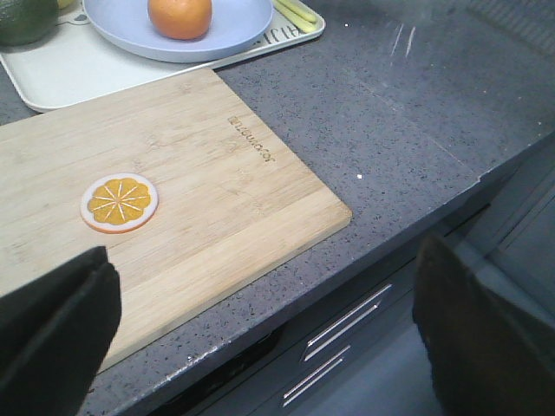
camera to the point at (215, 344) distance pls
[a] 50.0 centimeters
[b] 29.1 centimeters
b
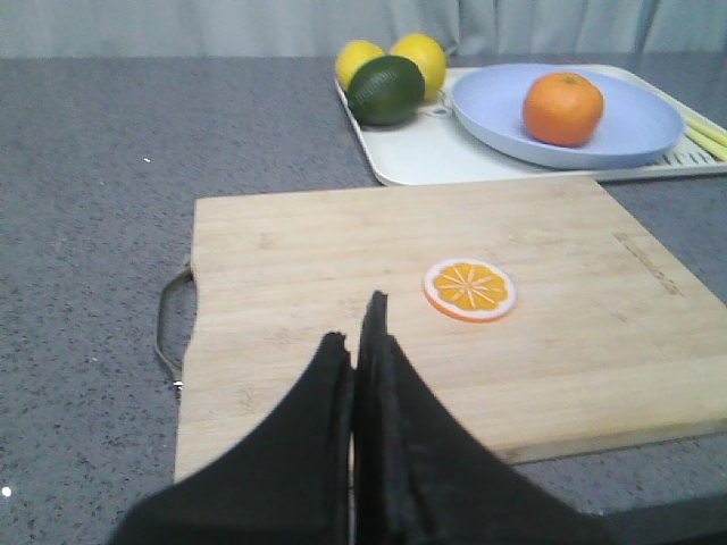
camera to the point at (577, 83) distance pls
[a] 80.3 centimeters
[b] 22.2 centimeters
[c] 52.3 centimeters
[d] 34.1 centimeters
c
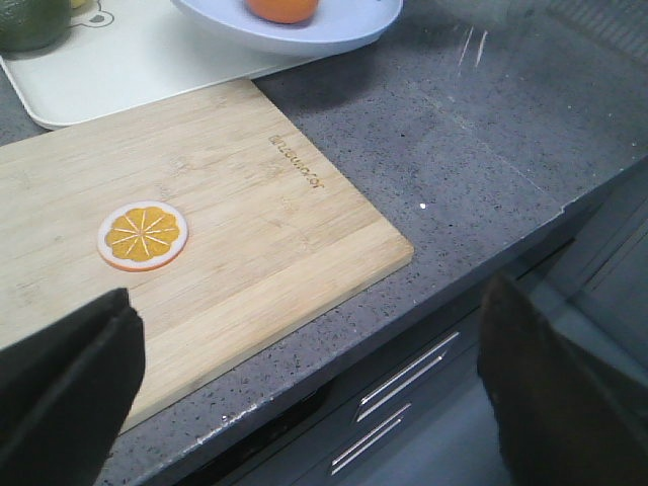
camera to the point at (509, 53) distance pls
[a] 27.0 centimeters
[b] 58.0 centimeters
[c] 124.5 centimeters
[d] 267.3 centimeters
b
